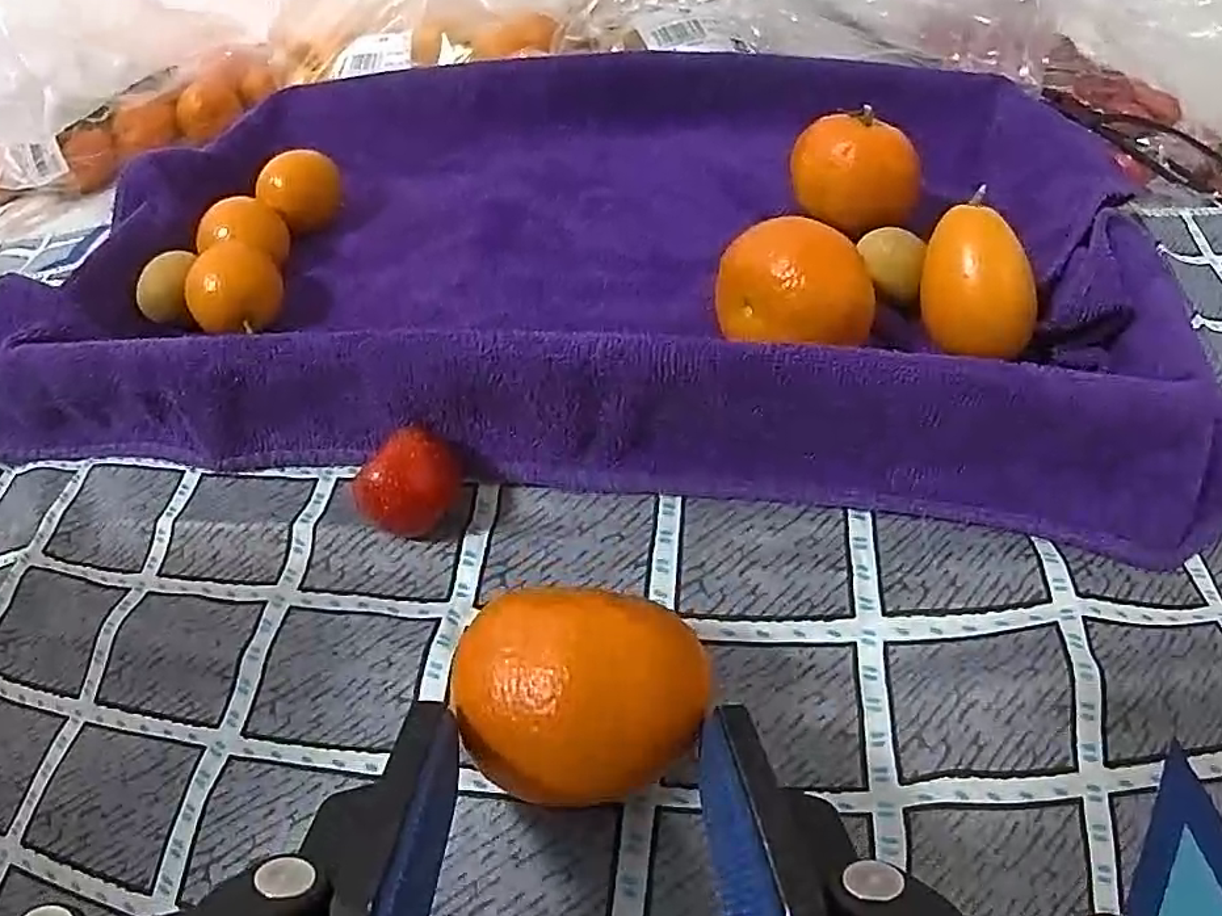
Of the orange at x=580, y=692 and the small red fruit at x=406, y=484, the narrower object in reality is the small red fruit.
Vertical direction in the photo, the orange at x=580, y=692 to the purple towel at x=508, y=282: up.
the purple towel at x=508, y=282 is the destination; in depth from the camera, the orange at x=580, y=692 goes farther
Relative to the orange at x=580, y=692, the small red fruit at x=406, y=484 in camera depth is farther.
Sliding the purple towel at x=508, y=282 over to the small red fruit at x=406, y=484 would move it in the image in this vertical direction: down.
